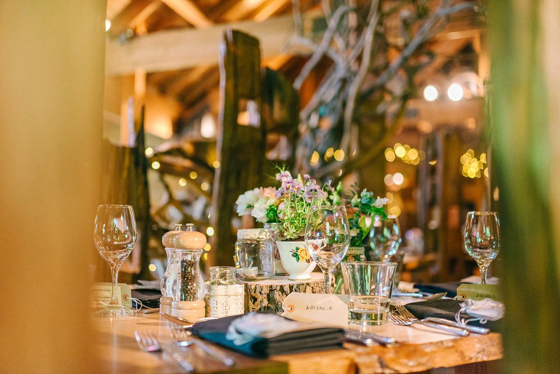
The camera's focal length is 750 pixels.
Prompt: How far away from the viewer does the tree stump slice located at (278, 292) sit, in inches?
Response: 48.4

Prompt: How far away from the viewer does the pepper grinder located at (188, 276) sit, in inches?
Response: 46.5

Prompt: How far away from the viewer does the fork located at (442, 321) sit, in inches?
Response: 43.6

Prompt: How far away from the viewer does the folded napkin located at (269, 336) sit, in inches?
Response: 37.1

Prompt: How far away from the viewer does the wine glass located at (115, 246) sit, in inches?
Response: 49.3

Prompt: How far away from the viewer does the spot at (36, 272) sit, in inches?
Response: 31.1

